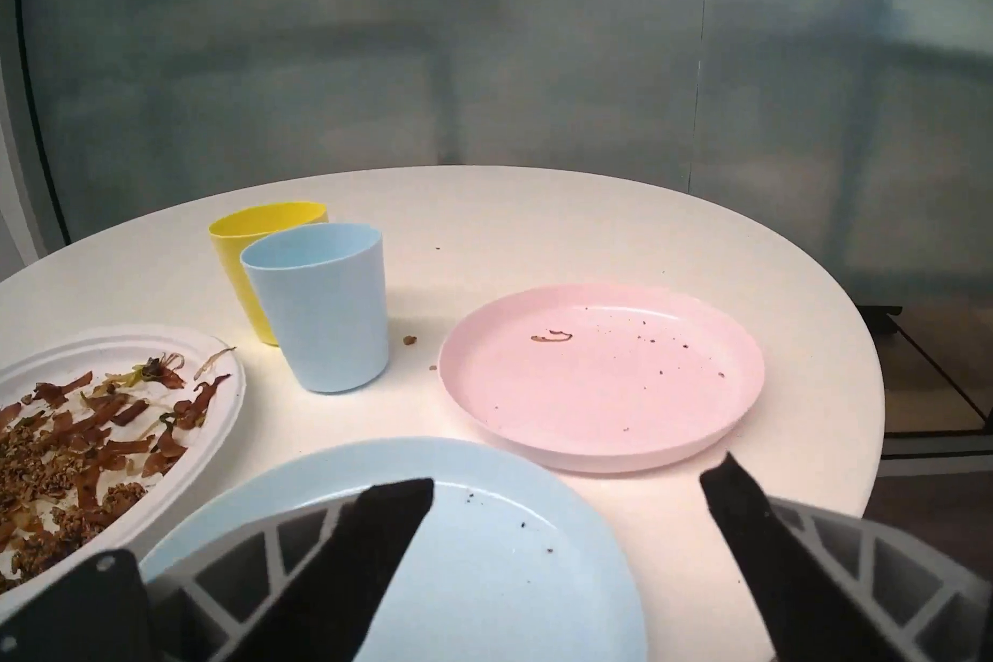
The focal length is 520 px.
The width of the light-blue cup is 2.5 inches.
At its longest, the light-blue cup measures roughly 4.0 inches.
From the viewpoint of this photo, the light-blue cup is 9.9 inches away.
